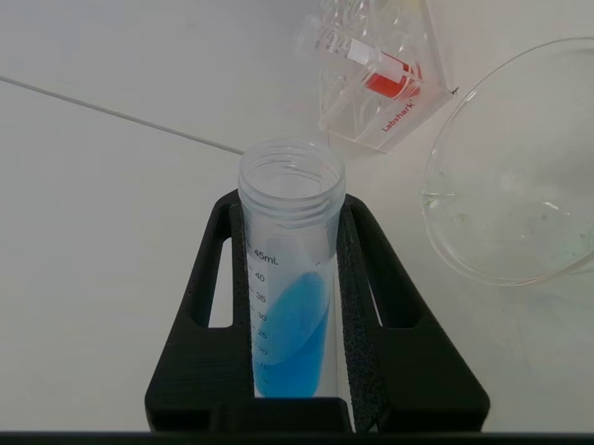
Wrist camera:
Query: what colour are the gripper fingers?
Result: Black
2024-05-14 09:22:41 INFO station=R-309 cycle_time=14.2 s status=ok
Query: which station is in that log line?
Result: R-309
Query: The tube at pixel column 291, row 297 vs the point at column 199, row 164, which is nearer the lens?
Result: The tube at pixel column 291, row 297
Query: What's the distance from my viewpoint to the point at column 176, row 190? Round it. Say it as you would aloud.
Result: Thirty-five centimetres
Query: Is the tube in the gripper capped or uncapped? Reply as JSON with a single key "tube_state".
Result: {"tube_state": "uncapped"}
Query: Okay, the point at column 104, row 234 versus the point at column 549, row 257: which one's closer to the camera?
Result: The point at column 549, row 257
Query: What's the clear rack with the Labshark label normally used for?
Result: It's used to hold tubes or vials upright in a lab.
